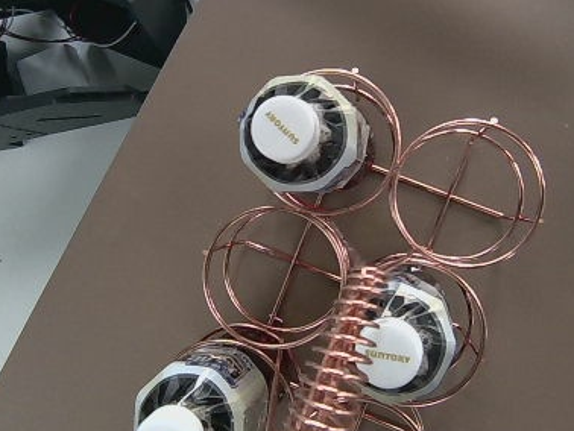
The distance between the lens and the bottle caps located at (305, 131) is 32 centimetres.
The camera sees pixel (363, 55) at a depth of 53 centimetres.
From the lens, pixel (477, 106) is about 52 centimetres away.
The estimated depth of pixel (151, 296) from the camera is 55 centimetres.
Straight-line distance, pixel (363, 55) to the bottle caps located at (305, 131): 23 centimetres.
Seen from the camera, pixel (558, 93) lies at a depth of 51 centimetres.
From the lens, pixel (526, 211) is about 52 centimetres away.
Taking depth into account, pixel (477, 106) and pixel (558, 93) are 6 centimetres apart.
